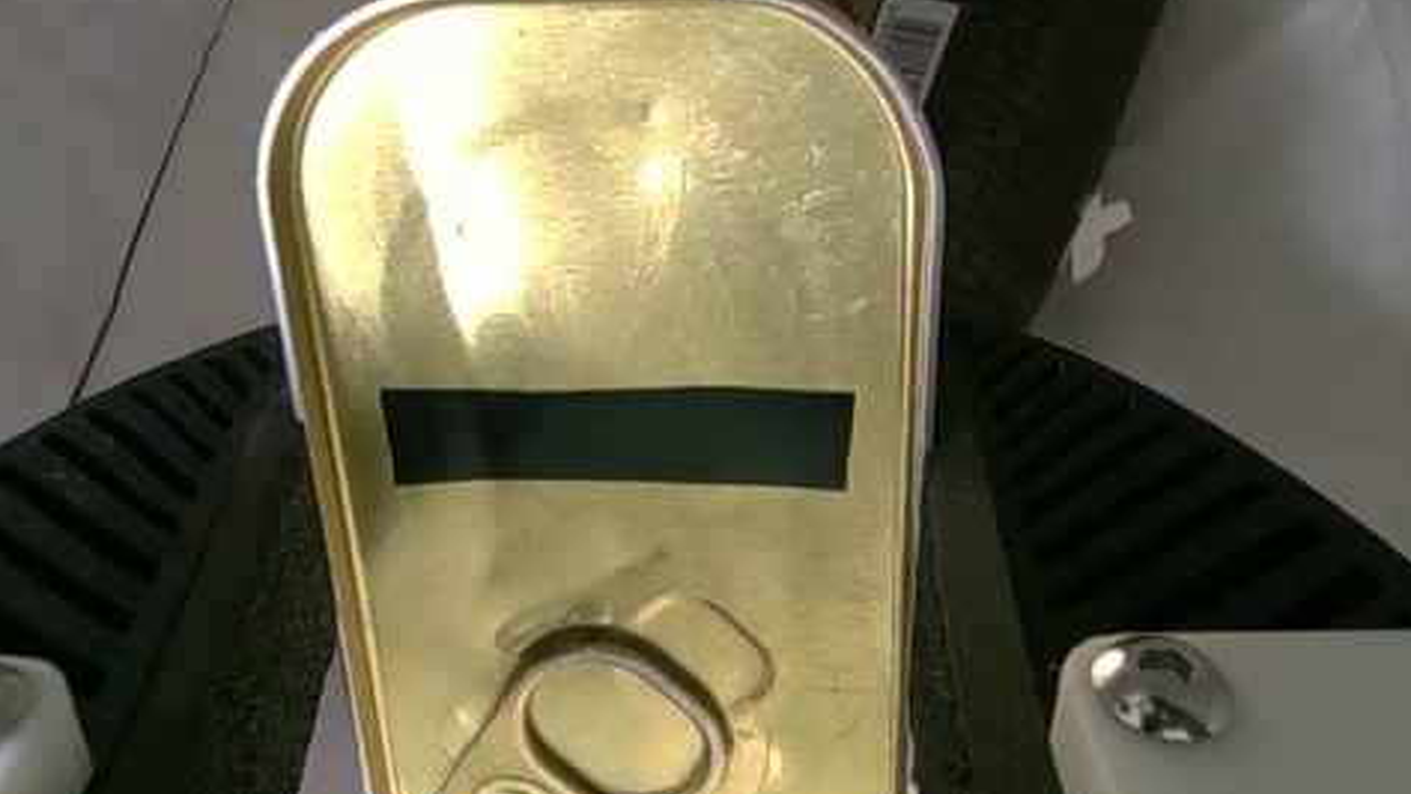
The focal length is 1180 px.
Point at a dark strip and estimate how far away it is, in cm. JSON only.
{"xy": [660, 437], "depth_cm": 10.0}
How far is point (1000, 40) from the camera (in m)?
0.21
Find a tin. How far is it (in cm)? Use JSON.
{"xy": [601, 234], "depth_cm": 9.6}
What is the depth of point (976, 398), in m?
0.10
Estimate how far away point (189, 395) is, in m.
0.10
